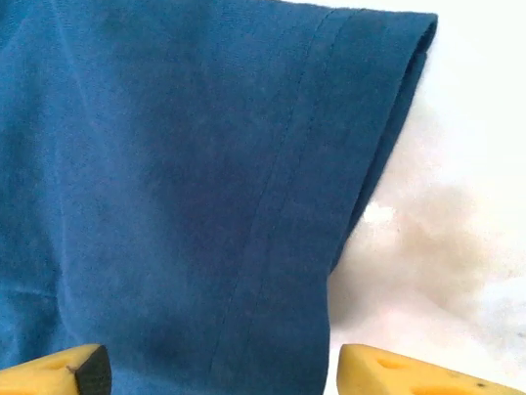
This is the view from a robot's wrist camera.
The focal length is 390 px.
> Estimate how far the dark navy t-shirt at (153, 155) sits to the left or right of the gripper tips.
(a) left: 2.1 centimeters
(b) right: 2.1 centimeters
a
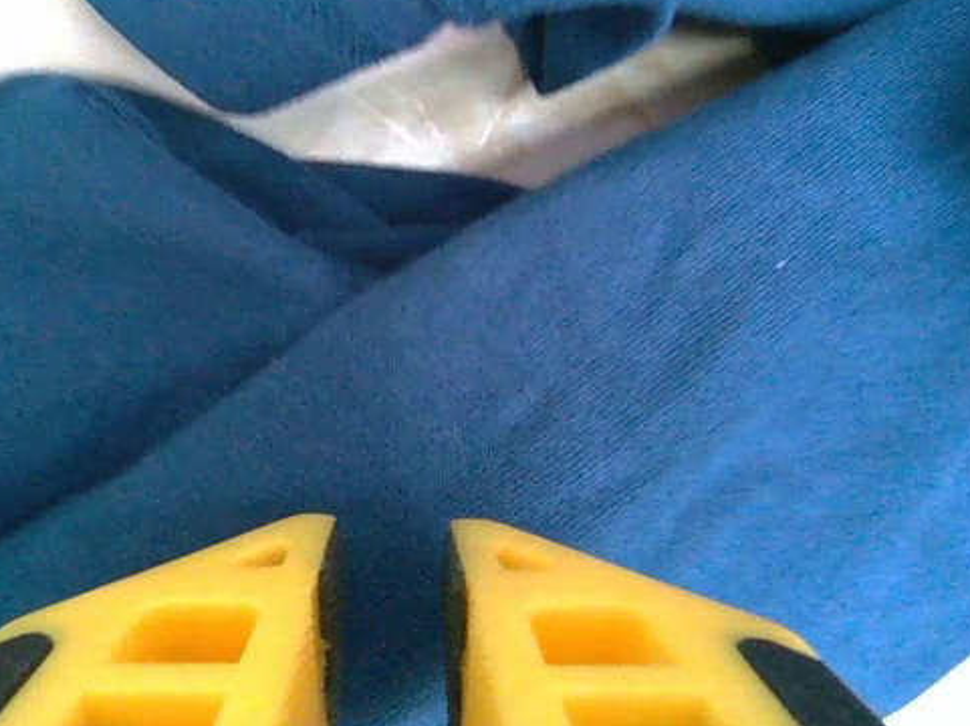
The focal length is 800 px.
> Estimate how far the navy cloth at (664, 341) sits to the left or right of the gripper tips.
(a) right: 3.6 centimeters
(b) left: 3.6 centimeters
a
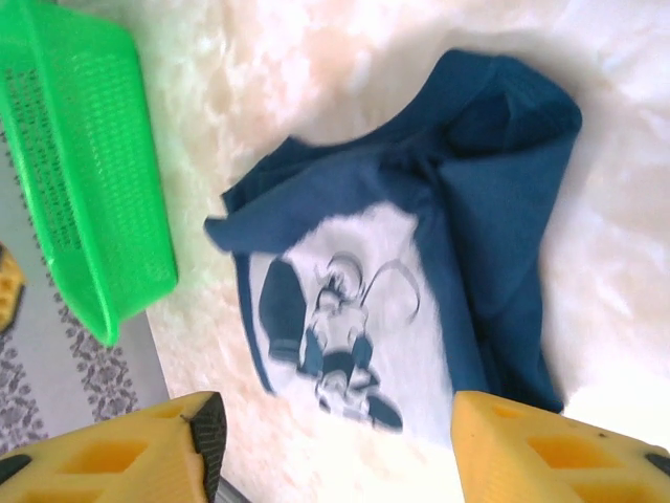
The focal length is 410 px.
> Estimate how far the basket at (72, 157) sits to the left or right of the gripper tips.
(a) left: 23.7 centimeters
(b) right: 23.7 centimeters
a
